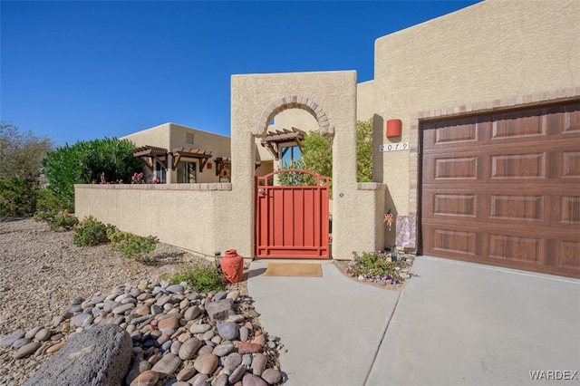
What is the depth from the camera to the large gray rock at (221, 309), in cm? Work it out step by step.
Opposite edges: (205, 309), (233, 309)
Physical size across the line of sight ≈ 35.9 cm
Apparent size = 233 - 205 = 28 px
Focal length ≈ 240 px
Depth = focal length · physical size / apparent size = 240 · 35.9 / 28 = 307.7 cm
